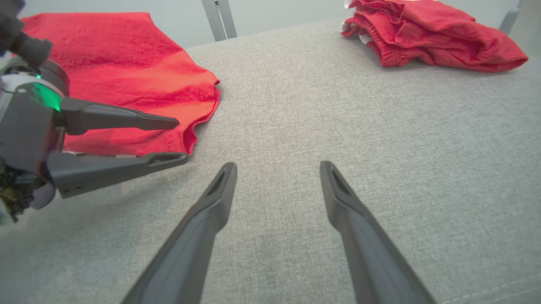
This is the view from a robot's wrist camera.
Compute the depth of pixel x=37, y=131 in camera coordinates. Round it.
Somewhere near 5 in.
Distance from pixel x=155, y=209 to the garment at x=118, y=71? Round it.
Around 7 in, point to point.
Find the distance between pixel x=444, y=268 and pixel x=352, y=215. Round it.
Best guess: 4 in.
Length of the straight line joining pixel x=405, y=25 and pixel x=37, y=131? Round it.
~12 in
